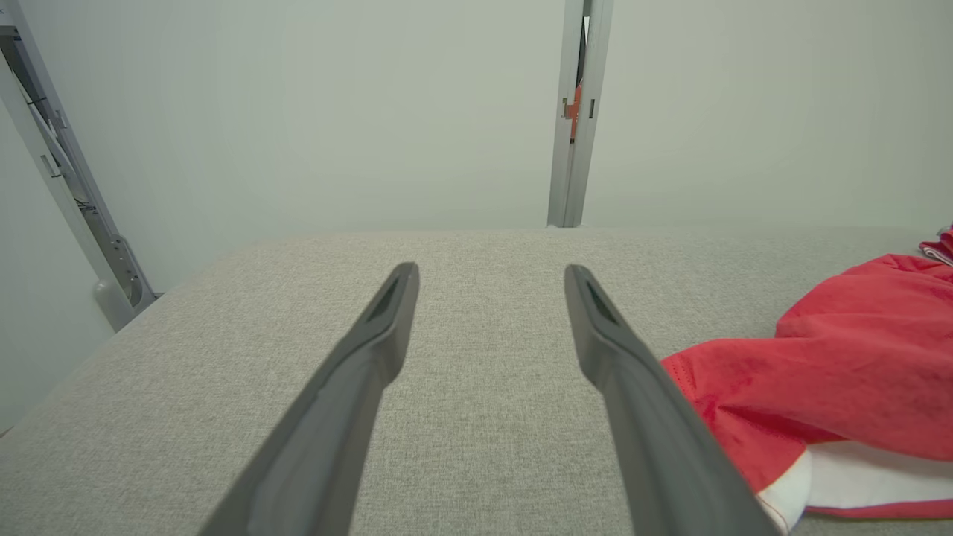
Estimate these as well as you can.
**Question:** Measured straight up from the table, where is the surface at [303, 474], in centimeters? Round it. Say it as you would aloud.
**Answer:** Fifteen centimetres.

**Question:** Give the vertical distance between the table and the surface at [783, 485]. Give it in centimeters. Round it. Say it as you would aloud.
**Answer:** Two centimetres.

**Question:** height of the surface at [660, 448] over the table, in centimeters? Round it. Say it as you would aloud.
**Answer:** Fifteen centimetres.

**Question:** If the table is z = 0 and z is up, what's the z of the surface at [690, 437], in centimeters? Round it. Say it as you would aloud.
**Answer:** Fifteen centimetres.

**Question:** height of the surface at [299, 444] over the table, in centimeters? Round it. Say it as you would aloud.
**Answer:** Fifteen centimetres.

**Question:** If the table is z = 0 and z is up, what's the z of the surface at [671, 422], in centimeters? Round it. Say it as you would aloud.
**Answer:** Fifteen centimetres.

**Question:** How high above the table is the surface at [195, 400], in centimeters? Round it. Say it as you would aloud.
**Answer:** Zero centimetres.

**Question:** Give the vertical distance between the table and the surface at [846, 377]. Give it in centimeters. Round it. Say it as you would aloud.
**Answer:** Five centimetres.

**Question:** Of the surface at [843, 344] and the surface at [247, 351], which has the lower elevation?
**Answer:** The surface at [247, 351].

